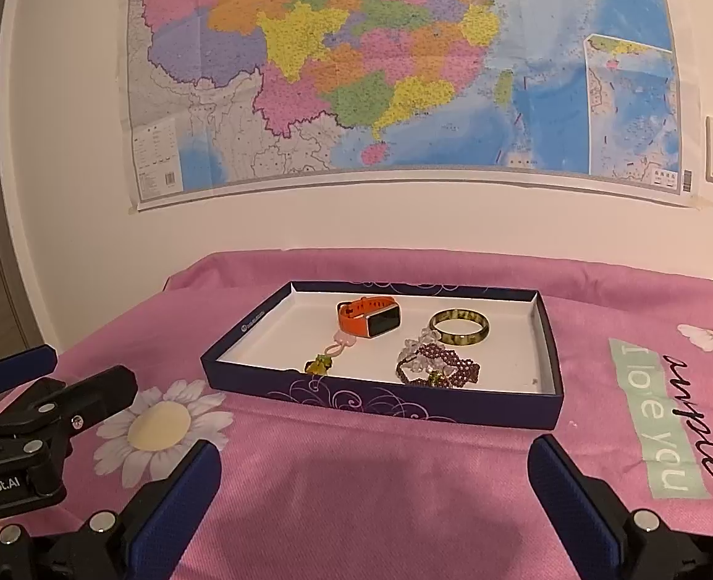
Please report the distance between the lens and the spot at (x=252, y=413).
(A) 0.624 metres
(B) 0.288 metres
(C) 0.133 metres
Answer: B
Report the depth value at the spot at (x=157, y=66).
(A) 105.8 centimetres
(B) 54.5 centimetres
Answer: B
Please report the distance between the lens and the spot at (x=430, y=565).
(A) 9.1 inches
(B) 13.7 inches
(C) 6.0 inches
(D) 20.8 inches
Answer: C
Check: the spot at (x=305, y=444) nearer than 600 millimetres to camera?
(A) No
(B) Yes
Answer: B
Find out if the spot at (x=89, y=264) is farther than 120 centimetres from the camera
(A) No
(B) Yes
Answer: A
